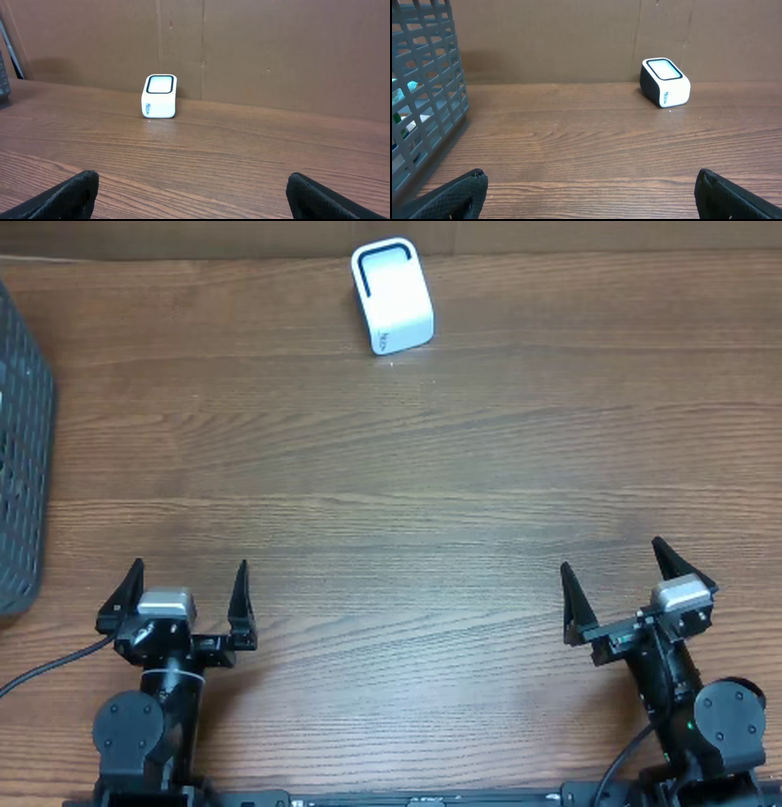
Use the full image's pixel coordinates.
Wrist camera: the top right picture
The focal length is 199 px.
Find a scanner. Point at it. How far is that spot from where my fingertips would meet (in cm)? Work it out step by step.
Where the fingertips would meet: pixel (585, 179), depth ~ 9.5 cm
Scanner: pixel (666, 82), depth ~ 47.1 cm
Ahead = object depth - fingertip depth = 47.1 - 9.5 = 37.6 cm
Right of the fingertips ~ 18.7 cm
Down from the fingertips ~ -10.1 cm
Straight-line distance = sqrt(ahead**2 + right**2 + down**2) = sqrt(37.6**2 + 18.7**2 + (-10.1)**2) = 43.2 cm
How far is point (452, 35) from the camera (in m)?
0.33
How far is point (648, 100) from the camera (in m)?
0.52
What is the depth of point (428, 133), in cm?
28.4
